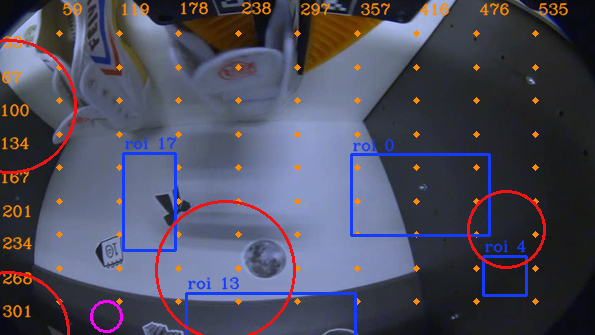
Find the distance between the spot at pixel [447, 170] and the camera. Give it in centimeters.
16.5 centimeters
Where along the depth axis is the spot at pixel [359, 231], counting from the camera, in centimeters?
21.7 centimeters
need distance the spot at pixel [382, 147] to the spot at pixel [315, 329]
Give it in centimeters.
24.4 centimeters
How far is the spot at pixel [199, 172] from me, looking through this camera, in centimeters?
23.2 centimeters
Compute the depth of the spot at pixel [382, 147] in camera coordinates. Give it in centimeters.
27.1 centimeters
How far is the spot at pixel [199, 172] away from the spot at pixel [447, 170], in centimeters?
25.2 centimeters
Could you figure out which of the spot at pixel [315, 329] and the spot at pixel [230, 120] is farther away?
the spot at pixel [230, 120]
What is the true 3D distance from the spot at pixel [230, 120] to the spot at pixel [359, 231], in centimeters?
22.0 centimeters
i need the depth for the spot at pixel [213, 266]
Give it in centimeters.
17.6 centimeters
